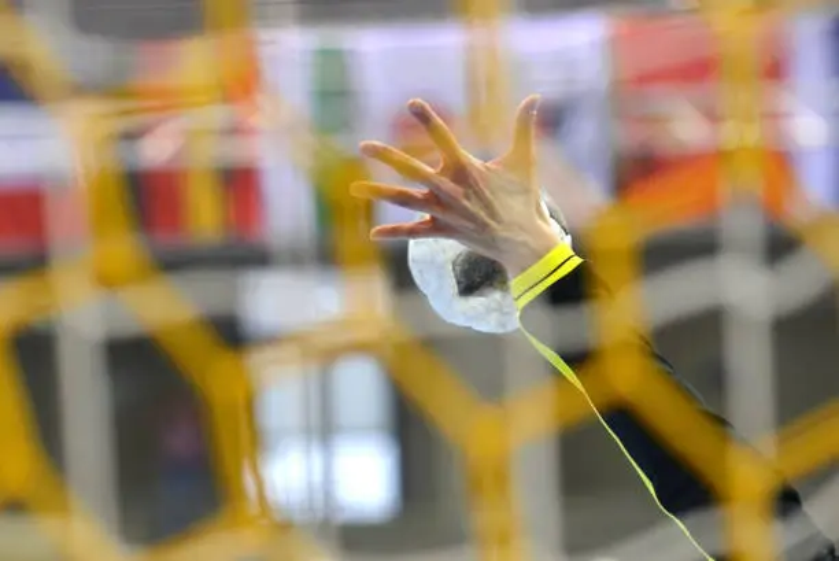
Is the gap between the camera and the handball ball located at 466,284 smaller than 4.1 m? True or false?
True
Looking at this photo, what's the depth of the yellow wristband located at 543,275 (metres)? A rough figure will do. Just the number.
1.78
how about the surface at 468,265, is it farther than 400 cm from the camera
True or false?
False
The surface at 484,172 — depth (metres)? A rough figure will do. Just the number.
1.77
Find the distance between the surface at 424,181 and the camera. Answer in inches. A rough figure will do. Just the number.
69
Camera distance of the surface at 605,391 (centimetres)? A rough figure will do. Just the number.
208
